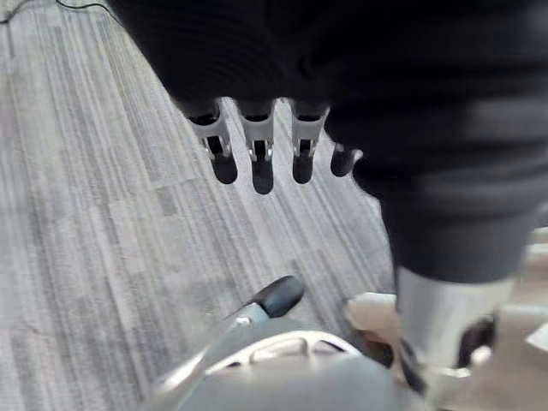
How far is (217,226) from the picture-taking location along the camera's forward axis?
57.4 cm

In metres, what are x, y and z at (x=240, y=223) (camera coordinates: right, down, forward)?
(-0.094, 0.020, 0.587)

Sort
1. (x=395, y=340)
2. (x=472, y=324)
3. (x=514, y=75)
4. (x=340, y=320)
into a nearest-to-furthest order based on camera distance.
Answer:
(x=514, y=75)
(x=472, y=324)
(x=395, y=340)
(x=340, y=320)

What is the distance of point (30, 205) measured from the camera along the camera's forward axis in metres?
0.521

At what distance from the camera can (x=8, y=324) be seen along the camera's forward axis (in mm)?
446

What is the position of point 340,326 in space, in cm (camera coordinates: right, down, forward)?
(12.4, 23.7, 54.6)

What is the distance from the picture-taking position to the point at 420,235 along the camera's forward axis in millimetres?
56

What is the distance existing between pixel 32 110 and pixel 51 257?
0.363 m

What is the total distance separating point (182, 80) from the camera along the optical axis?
2.95 inches

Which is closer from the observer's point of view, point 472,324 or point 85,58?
point 472,324

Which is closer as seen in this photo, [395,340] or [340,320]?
[395,340]

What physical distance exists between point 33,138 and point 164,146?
0.277 metres

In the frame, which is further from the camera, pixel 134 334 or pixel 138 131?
pixel 138 131

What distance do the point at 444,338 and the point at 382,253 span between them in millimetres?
583

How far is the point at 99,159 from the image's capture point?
1.901ft

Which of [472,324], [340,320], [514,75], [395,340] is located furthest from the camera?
[340,320]

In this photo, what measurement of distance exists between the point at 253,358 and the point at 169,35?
160 mm

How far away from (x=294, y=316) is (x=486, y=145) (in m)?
0.542

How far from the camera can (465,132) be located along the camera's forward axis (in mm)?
45

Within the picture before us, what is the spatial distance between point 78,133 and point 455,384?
0.770 m

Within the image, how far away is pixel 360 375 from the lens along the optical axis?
0.124 m

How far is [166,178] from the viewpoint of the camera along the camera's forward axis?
59.1cm

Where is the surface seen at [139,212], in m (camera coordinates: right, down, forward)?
(-0.304, -0.004, 0.554)
